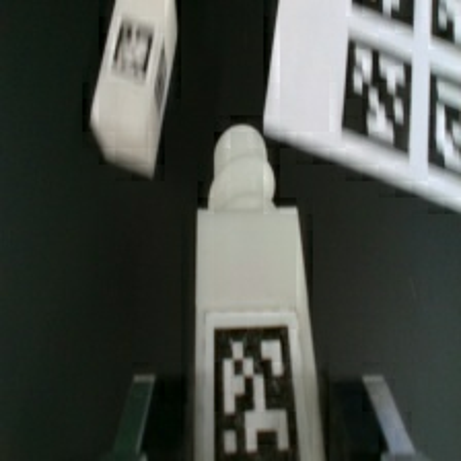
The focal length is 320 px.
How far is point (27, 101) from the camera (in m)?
0.211
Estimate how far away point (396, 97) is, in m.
0.233
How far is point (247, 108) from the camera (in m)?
0.223
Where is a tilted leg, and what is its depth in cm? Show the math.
Location: (134, 83)
Endpoints: (97, 78), (166, 90)
Size in pixels = sqrt((166 - 97)^2 + (90 - 78)^2) = 70 px
Real size: about 4.1 cm
Distance from the camera = focal length * real size / size in pixels = 320 * 4.1 / 70 = 18.7 cm
